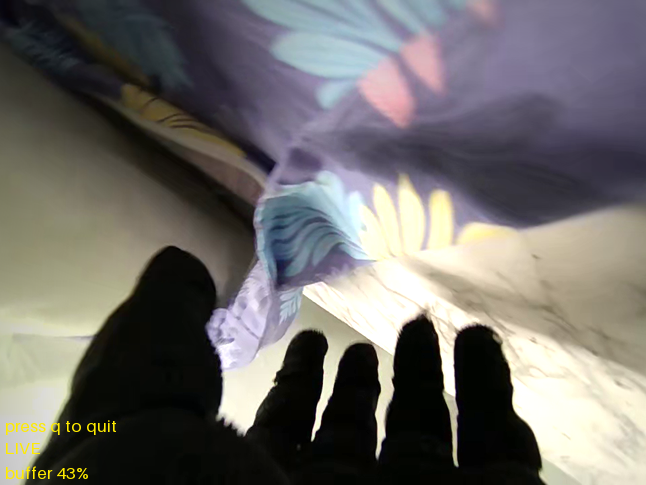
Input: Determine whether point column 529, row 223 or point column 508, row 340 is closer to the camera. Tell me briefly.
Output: Point column 529, row 223, by the look of it.
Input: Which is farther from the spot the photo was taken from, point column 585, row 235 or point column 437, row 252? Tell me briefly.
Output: That's point column 437, row 252.
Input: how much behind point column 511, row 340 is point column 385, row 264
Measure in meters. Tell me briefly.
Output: Around 0.026 m, I think.
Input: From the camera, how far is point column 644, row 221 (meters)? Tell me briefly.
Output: That's 0.078 m.
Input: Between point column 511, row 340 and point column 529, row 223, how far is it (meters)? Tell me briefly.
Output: My estimate is 0.094 m.
